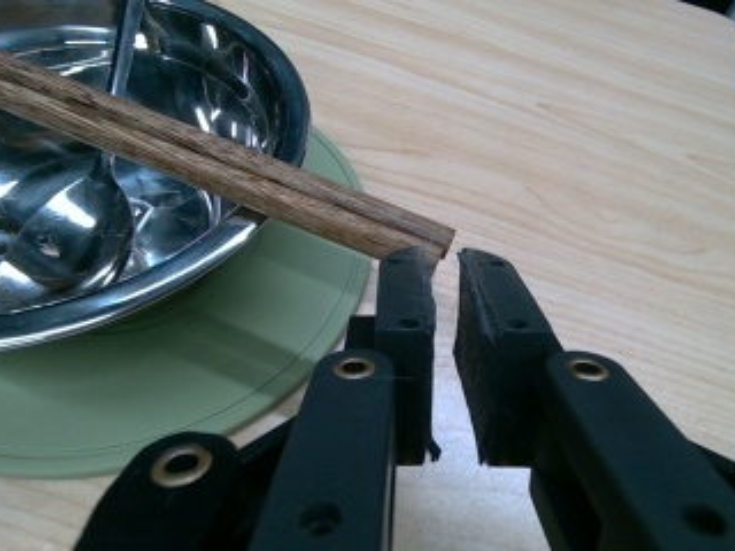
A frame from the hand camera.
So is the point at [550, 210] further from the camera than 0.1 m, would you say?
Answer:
Yes.
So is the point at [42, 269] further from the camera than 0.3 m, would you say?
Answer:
No.
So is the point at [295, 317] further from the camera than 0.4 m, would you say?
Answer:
No.
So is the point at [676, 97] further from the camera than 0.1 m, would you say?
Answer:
Yes.
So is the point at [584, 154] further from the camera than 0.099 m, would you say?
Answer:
Yes.
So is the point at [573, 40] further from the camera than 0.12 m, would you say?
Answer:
Yes.
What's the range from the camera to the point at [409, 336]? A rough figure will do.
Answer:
0.08 m.
